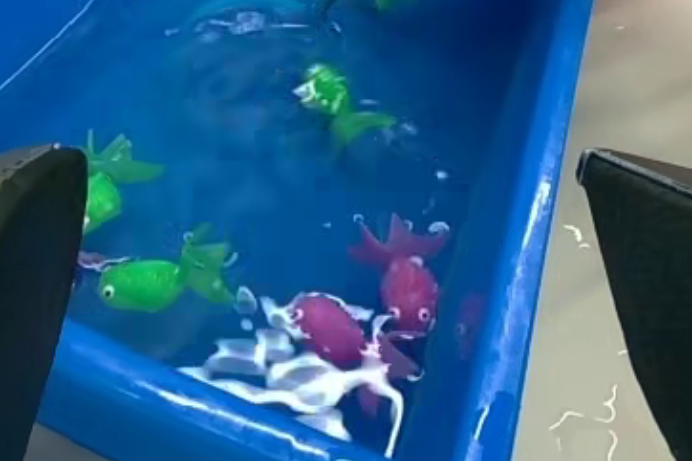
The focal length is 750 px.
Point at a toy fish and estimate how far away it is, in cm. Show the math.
Location: (134, 284)
Endpoints: (100, 276), (224, 263)
Apparent size = √((224 - 100)² + (276 - 263)²) = 125 px
Real size ≈ 3.6 cm
Distance = focal length · real size / apparent size = 750 · 3.6 / 125 = 21.6 cm
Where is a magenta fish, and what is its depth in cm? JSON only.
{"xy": [411, 287], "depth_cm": 22.9}
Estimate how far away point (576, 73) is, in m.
0.222
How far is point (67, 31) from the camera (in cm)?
29.5
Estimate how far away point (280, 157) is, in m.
0.269
